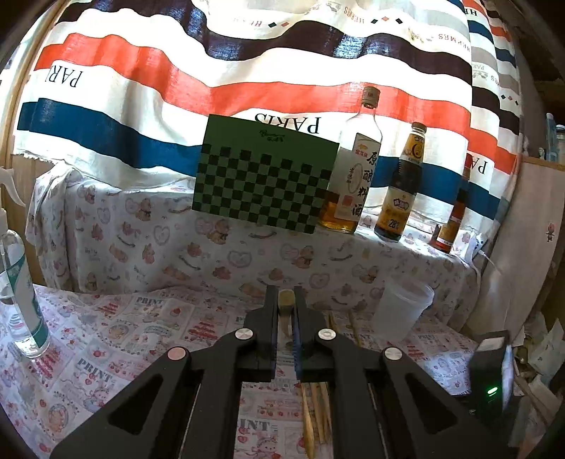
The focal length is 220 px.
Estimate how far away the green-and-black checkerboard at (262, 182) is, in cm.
29.0
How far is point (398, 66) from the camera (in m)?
0.273
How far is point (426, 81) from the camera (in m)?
0.285
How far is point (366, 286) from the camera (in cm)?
37.1
